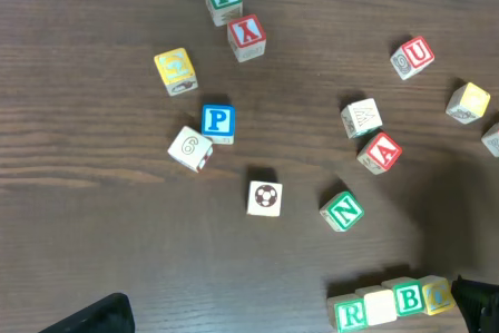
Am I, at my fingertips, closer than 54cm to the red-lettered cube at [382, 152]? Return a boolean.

True

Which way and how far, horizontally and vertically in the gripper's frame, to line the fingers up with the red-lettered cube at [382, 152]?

Right: 7.9cm, down: 5.7cm

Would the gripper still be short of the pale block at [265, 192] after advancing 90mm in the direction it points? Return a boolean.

True

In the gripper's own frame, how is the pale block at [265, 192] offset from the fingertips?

Left: 3.6cm, down: 8.1cm, forward: 23.2cm

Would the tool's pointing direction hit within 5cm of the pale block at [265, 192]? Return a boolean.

False

